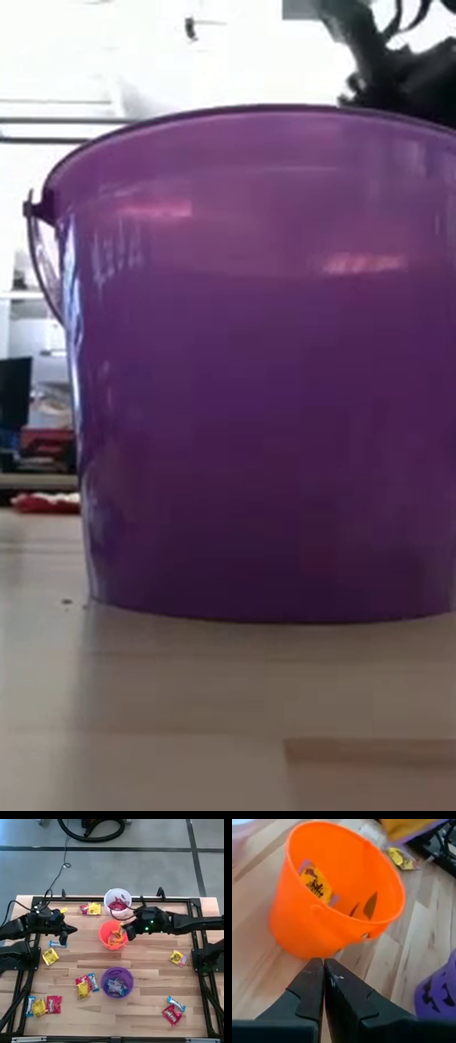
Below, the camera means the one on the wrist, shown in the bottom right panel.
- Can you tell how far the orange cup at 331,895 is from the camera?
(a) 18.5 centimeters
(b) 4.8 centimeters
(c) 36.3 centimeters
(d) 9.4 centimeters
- (c)
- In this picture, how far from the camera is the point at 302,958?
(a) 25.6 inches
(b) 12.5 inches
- (b)
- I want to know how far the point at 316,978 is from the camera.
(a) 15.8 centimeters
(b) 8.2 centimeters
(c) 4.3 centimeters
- (b)
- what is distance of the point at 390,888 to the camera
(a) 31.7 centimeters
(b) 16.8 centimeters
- (a)
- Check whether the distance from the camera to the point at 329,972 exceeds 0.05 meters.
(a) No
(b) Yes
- (b)
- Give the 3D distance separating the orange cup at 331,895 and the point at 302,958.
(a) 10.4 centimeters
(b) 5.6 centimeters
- (a)
